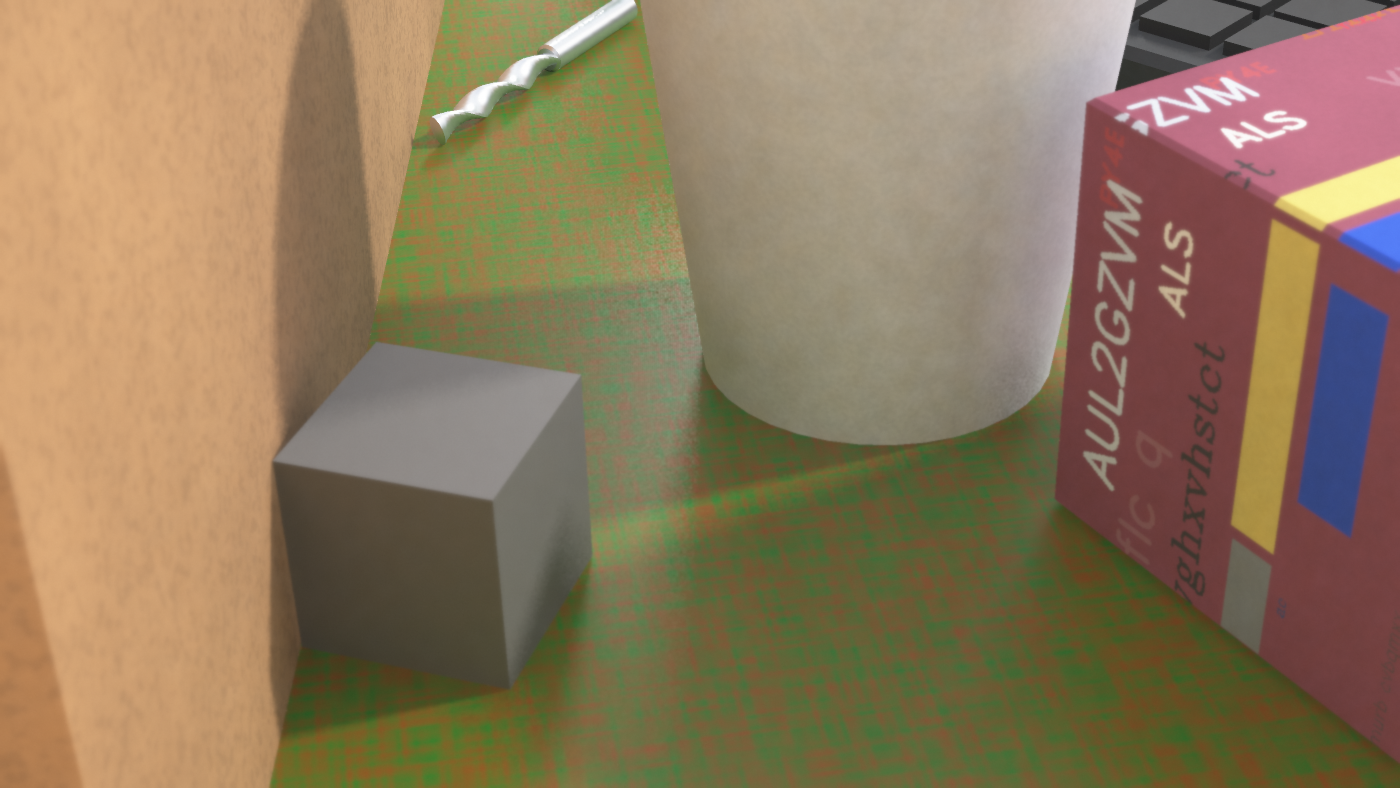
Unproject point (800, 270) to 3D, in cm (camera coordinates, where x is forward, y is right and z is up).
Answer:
(31.5, 1.5, 1.8)

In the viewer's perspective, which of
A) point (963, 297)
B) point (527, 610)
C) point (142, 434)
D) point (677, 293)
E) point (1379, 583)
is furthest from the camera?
point (677, 293)

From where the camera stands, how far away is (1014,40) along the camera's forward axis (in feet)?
0.952

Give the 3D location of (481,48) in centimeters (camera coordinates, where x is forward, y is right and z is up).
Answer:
(46.4, -4.7, 7.4)

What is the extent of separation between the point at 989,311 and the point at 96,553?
6.28 inches

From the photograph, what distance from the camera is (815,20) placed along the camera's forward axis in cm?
28.7

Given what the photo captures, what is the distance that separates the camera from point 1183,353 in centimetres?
28.2

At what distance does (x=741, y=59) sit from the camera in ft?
0.974

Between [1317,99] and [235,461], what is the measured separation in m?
0.145

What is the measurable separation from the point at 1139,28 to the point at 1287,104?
15.3 centimetres

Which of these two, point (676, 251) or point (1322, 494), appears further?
point (676, 251)

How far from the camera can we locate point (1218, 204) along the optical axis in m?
0.267

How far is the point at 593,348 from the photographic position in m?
0.359

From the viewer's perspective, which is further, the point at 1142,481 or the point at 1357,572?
the point at 1142,481

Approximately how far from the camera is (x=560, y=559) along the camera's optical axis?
297 mm

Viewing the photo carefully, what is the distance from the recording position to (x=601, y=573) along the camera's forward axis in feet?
1.007

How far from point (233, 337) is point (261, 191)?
2.7cm
